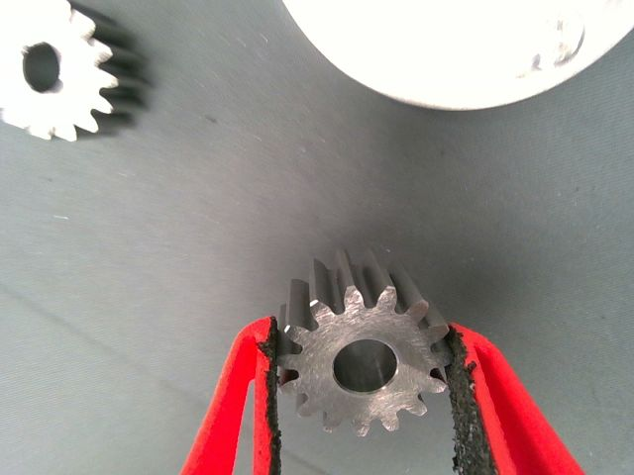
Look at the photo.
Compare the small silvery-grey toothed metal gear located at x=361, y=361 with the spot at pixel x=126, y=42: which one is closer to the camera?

the small silvery-grey toothed metal gear located at x=361, y=361

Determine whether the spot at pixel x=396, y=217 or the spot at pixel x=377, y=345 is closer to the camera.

the spot at pixel x=377, y=345

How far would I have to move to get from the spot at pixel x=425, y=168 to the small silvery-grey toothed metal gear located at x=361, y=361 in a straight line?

7.6 centimetres

